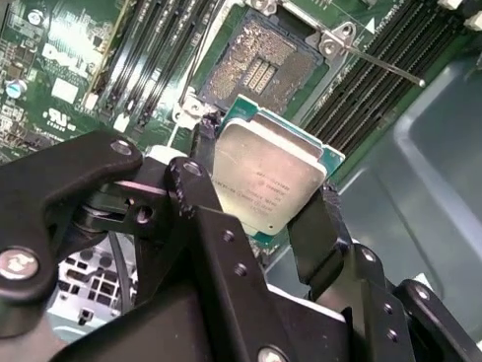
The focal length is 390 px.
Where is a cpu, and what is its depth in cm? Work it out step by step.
Location: (270, 180)
Edges: (215, 145), (308, 201)
Size in the image = √((308 − 215)² + (201 − 145)²) = 109 px
Actual size ≈ 4.2 cm
Depth = focal length × actual size ÷ size in the image = 390 × 4.2 ÷ 109 = 15.0 cm
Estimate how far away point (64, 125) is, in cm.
24.6
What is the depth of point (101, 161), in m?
0.095
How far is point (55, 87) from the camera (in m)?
0.232
